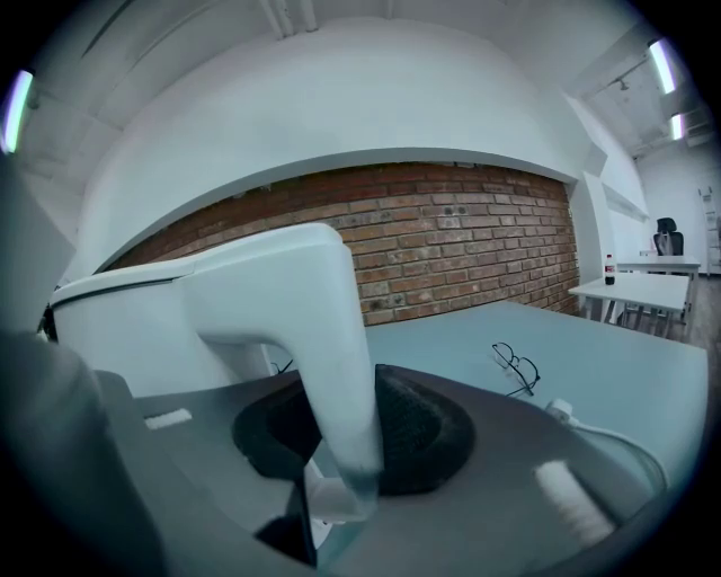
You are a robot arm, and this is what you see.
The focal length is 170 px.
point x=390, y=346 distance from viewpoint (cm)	47.5
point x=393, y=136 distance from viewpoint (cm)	51.3
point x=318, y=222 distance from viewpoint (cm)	66.1
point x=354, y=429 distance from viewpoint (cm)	6.9
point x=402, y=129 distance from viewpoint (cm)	51.1
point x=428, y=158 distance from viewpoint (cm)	58.0
